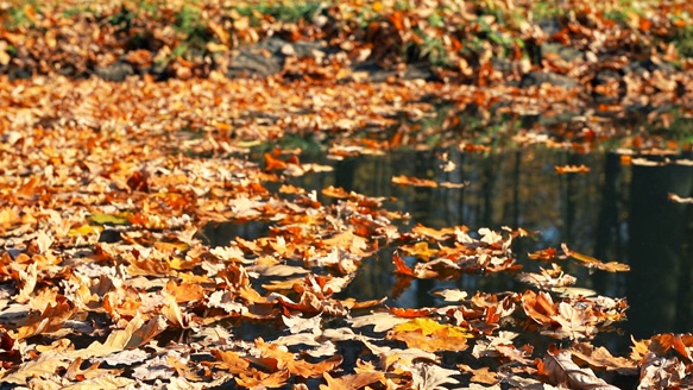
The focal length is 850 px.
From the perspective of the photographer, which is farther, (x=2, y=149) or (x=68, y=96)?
(x=68, y=96)

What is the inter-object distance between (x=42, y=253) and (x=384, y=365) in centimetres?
187

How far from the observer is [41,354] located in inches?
108

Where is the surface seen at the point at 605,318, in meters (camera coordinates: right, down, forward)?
(0.96, 0.45, 3.13)

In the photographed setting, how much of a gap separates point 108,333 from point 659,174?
13.0ft

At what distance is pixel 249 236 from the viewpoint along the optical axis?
4219mm

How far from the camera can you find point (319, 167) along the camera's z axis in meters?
5.83

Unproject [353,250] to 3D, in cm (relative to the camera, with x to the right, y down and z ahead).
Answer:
(3, 25, 391)

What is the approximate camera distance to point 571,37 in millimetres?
10840

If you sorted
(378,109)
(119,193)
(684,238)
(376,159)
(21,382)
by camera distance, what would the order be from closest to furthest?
(21,382)
(684,238)
(119,193)
(376,159)
(378,109)

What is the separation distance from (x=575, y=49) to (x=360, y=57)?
2715mm

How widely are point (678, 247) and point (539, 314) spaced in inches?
51.2

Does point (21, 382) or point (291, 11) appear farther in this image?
point (291, 11)

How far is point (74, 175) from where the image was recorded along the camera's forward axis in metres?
5.47

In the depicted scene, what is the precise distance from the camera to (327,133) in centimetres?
733

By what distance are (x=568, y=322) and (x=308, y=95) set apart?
6526 millimetres

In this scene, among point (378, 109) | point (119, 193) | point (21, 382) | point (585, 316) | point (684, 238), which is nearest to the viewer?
point (21, 382)

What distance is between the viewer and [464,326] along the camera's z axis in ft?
9.97

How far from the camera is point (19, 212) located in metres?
4.48

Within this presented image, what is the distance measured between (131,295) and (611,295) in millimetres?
1889

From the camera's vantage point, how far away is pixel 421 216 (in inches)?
180

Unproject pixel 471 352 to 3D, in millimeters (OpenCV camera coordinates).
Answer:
(418, 528, 2848)

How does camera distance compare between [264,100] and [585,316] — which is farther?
[264,100]
